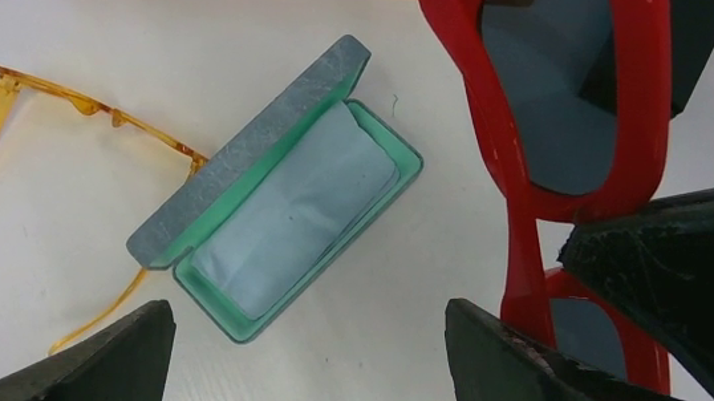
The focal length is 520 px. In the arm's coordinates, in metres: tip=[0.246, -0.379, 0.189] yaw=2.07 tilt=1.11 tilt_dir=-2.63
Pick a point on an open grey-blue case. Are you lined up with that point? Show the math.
Open grey-blue case: pixel (267, 140)
Going straight down, the gripper lands at: (316, 341)
Gap right in the image ≈ -0.022 m
Gap up in the image ≈ 0.094 m
Image right, in the arm's axes = (cos(yaw), sin(yaw)) = (cos(2.07), sin(2.07)) = (-0.479, 0.878)
Image up, in the arm's axes = (-sin(yaw), cos(yaw)) = (-0.878, -0.479)
Move = gap right × image right + gap up × image up = -0.022 × (-0.479, 0.878) + 0.094 × (-0.878, -0.479) = (-0.072, -0.064) m
Goal = tip + move = (0.246, -0.379) + (-0.072, -0.064) = (0.174, -0.443) m
Distance to move = √((-0.072)² + (-0.064)²) = 0.096 m
Lined up (within 0.02 m)? 0.096 ≥ 0.02, so no
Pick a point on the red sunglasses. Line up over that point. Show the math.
Red sunglasses: pixel (645, 100)
Going straight down, the gripper lands at: (316, 341)
Gap right in the image ≈ 0.066 m
Gap up in the image ≈ 0.031 m
Image right, in the arm's axes = (cos(yaw), sin(yaw)) = (cos(2.07), sin(2.07)) = (-0.479, 0.878)
Image up, in the arm's axes = (-sin(yaw), cos(yaw)) = (-0.878, -0.479)
Move = gap right × image right + gap up × image up = 0.066 × (-0.479, 0.878) + 0.031 × (-0.878, -0.479) = (-0.059, 0.043) m
Goal = tip + move = (0.246, -0.379) + (-0.059, 0.043) = (0.187, -0.336) m
Distance to move = √((-0.059)² + 0.043²) = 0.073 m
Lined up before the move (within 0.02 m)? 0.073 ≥ 0.02, so no
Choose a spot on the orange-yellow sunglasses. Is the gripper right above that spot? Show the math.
Orange-yellow sunglasses: pixel (81, 106)
Going straight down, the gripper lands at: (316, 341)
Gap right in the image ≈ -0.146 m
Gap up in the image ≈ 0.144 m
Image right, in the arm's axes = (cos(yaw), sin(yaw)) = (cos(2.07), sin(2.07)) = (-0.479, 0.878)
Image up, in the arm's axes = (-sin(yaw), cos(yaw)) = (-0.878, -0.479)
Move = gap right × image right + gap up × image up = -0.146 × (-0.479, 0.878) + 0.144 × (-0.878, -0.479) = (-0.056, -0.197) m
Goal = tip + move = (0.246, -0.379) + (-0.056, -0.197) = (0.190, -0.576) m
Distance to move = √((-0.056)² + (-0.197)²) = 0.205 m
Lined up (within 0.02 m)? 0.205 ≥ 0.02, so no
